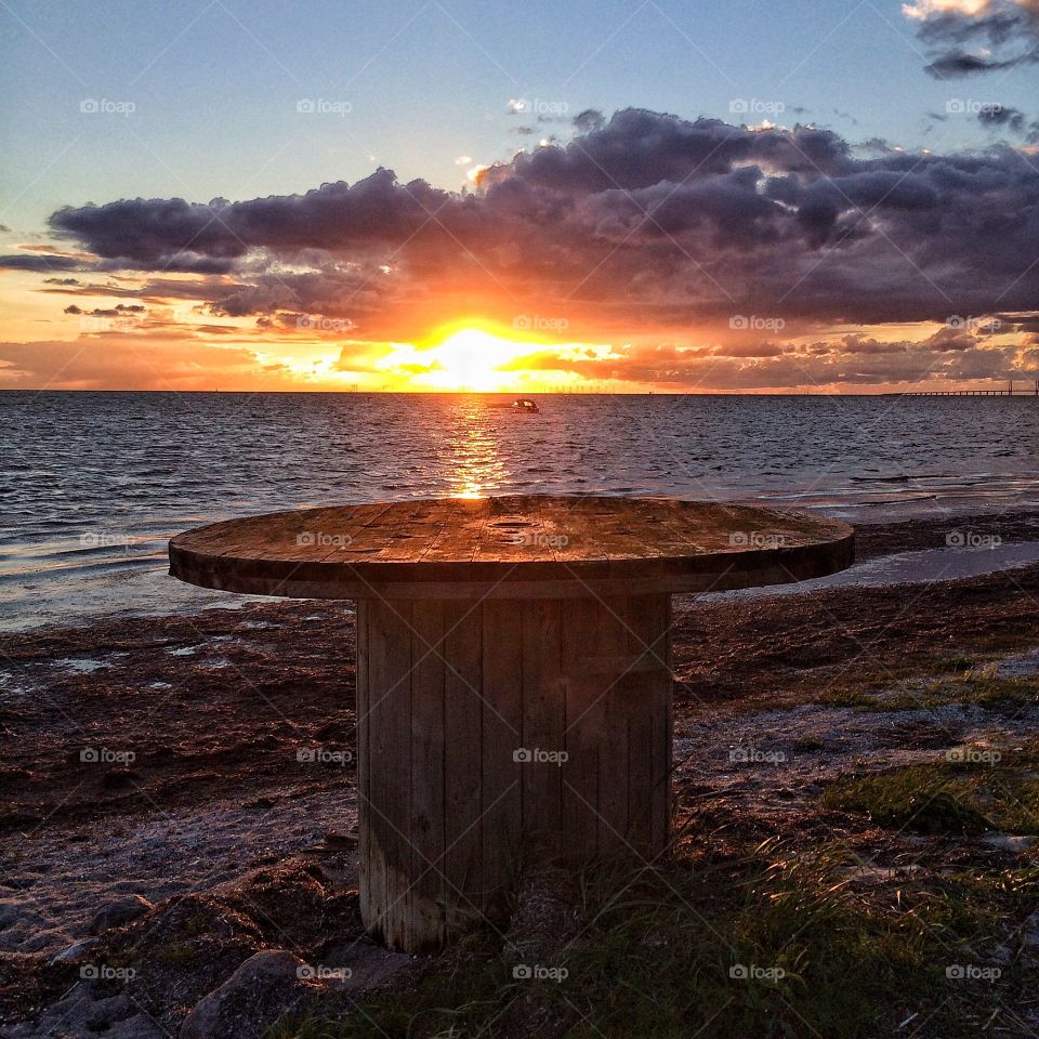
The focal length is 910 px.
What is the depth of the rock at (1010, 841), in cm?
364.6
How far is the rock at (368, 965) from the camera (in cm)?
325.4
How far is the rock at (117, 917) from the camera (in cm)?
370.7
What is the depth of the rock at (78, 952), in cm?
344.9
